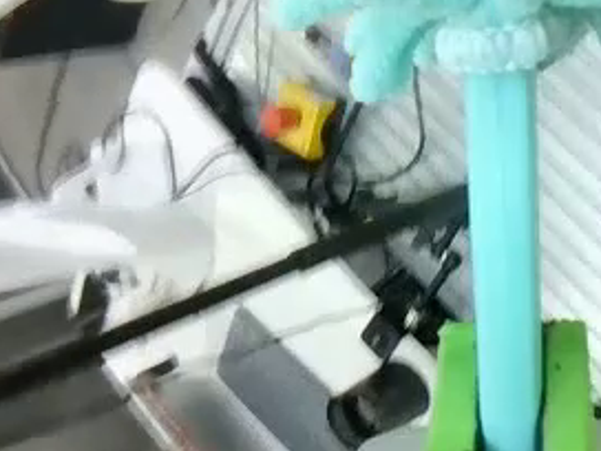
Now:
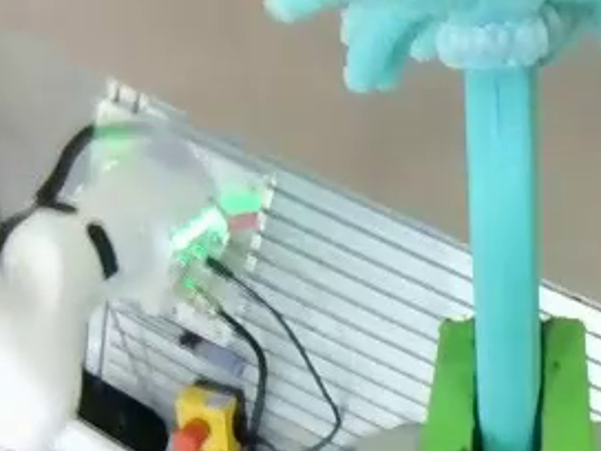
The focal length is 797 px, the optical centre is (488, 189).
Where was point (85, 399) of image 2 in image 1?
[199, 73]
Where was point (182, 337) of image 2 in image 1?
[310, 29]
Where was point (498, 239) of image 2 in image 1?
moved
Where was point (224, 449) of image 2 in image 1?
[305, 142]
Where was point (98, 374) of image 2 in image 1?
[220, 58]
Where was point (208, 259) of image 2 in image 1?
out of view
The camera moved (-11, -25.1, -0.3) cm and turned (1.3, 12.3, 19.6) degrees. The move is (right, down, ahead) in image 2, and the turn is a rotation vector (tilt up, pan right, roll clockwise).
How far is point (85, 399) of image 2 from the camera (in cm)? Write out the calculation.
In image 1: (199, 73)
Lens distortion: too large to triangulate
Depth ≈ 100.8 cm
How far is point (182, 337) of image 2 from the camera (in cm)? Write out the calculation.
In image 1: (310, 29)
Lens distortion: too large to triangulate
Depth ≈ 95.9 cm
